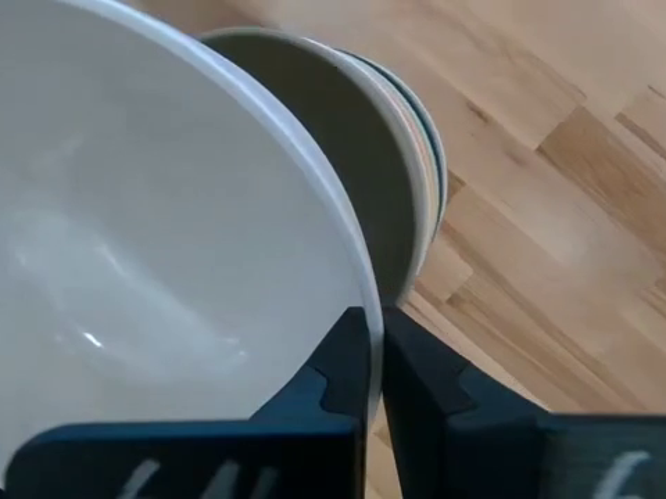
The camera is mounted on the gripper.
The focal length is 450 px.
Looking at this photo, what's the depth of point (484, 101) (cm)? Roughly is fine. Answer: around 30 cm
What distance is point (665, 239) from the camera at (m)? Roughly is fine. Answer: around 0.29 m
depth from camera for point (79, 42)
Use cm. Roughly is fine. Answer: around 11 cm
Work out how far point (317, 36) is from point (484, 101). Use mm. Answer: around 129 mm
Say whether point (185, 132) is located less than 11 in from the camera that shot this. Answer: yes
